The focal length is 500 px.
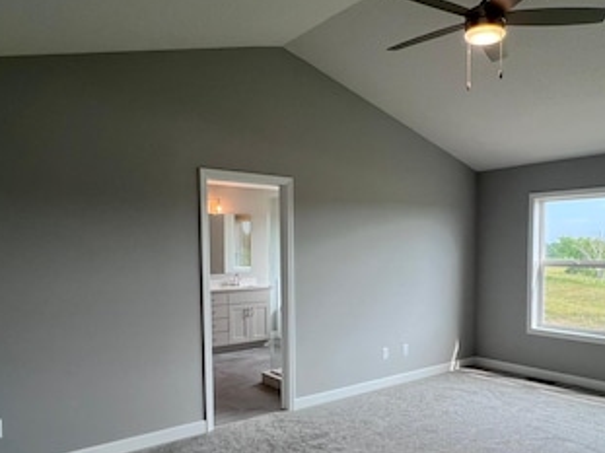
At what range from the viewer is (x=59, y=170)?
11.7ft

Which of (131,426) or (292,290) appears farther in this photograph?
(292,290)

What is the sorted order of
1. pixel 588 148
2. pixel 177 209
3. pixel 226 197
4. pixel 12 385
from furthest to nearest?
pixel 226 197 → pixel 588 148 → pixel 177 209 → pixel 12 385

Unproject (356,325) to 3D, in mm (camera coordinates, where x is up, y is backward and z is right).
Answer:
(-1010, -4854, 565)

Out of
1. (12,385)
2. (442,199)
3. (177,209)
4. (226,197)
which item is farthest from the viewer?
(226,197)

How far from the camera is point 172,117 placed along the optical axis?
399 cm

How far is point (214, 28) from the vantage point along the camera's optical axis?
3.51m

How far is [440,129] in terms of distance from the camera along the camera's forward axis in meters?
5.20

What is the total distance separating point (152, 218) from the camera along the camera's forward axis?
3.87 m

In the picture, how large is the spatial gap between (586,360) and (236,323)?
4.52 m

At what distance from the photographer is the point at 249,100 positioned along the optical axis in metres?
4.35

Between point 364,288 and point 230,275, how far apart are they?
9.97ft

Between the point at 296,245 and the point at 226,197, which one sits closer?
the point at 296,245

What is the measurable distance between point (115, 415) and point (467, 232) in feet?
13.9

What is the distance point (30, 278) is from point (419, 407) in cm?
317

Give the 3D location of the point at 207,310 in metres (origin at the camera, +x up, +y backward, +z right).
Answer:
(-0.68, -4.02, -0.72)

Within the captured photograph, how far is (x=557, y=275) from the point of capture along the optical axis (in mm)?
5231

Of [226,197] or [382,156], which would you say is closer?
[382,156]

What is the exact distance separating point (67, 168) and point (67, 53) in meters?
0.73

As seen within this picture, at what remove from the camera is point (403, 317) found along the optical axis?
205 inches

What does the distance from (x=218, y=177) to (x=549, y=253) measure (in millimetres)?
3704

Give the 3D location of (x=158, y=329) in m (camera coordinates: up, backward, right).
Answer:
(-0.79, -3.84, -1.03)

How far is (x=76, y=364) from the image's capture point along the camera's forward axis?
11.6 ft
